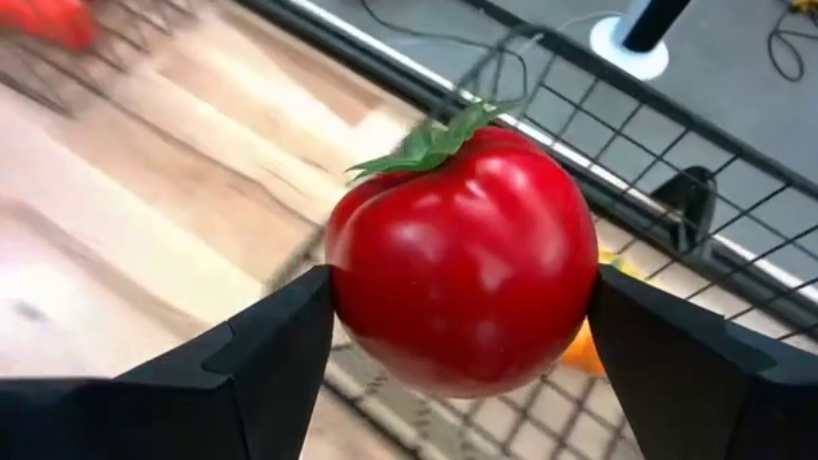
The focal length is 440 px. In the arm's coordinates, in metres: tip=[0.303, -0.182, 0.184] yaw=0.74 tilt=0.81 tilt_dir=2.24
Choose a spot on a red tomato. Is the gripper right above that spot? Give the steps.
Red tomato: at (465, 256)
Going straight down, the gripper lands at: (472, 288)
Offset right in the picture ≈ -0.006 m
Offset up in the picture ≈ -0.002 m
Picture right, in the arm's axes = (cos(yaw), sin(yaw)) = (cos(0.74), sin(0.74)) = (0.738, 0.674)
Picture up, in the arm's axes = (-sin(yaw), cos(yaw)) = (-0.674, 0.738)
Move = offset right * picture right + offset up * picture up = -0.006 * (0.738, 0.674) + (-0.002) * (-0.674, 0.738) = (-0.003, -0.006) m
Target = tip + move = (0.303, -0.182) + (-0.003, -0.006) = (0.300, -0.188) m
Distance to move = sqrt((-0.003)^2 + (-0.006)^2) = 0.007 m
Lined up (within 0.02 m)? 0.007 < 0.02, so yes
